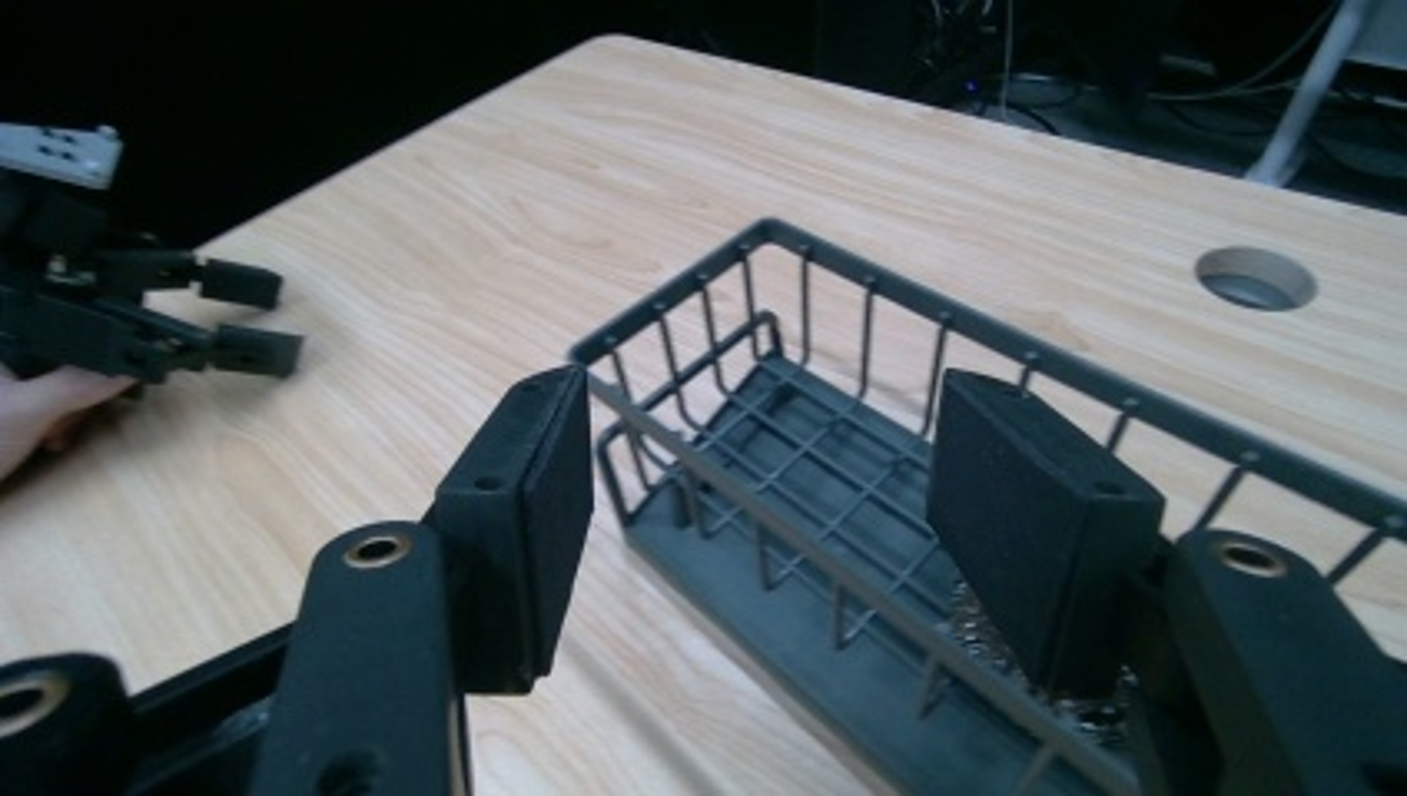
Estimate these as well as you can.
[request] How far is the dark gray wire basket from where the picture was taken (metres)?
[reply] about 0.277 meters
